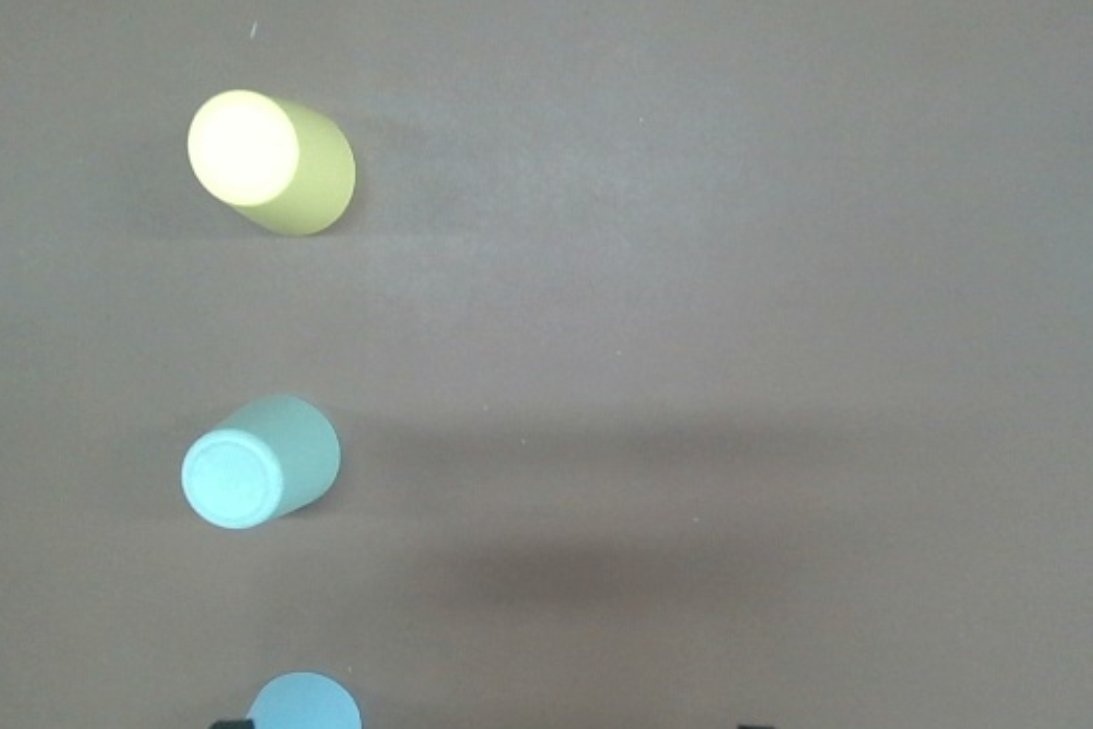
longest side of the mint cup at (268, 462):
9.8 centimetres
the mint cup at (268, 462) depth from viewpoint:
43.7 centimetres
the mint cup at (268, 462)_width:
6.7 centimetres
